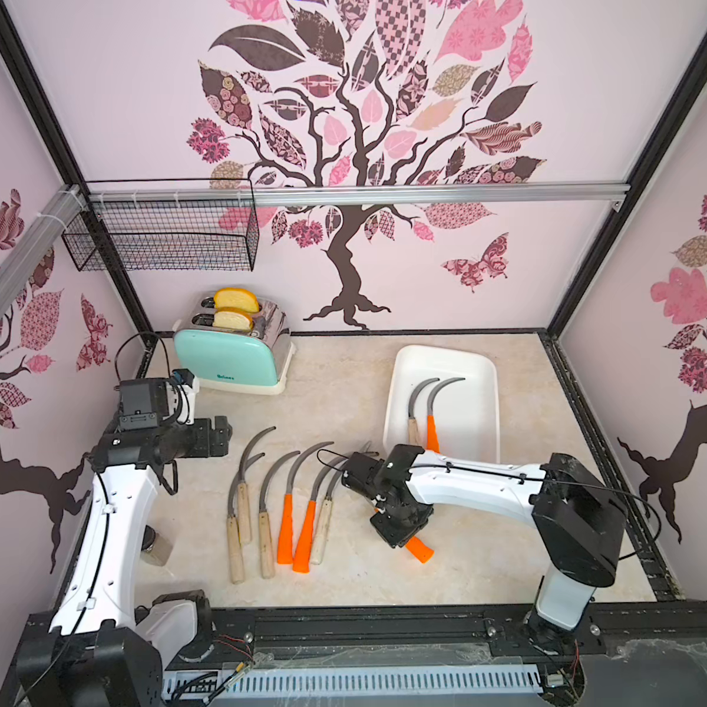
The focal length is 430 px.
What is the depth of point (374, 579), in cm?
82.0
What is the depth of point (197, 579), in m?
0.823
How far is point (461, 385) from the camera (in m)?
1.123
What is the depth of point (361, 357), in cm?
118.8
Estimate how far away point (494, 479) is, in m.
0.523
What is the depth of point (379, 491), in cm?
62.7
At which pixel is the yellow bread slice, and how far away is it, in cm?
(251, 305), 103.5 cm
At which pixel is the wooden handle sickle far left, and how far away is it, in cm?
(234, 546), 84.5 cm
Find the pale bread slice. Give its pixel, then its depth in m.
(227, 320), 0.999 m
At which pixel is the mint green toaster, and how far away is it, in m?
(256, 360), 1.011 m
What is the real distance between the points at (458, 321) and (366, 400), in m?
0.414
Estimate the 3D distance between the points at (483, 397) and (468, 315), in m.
0.284
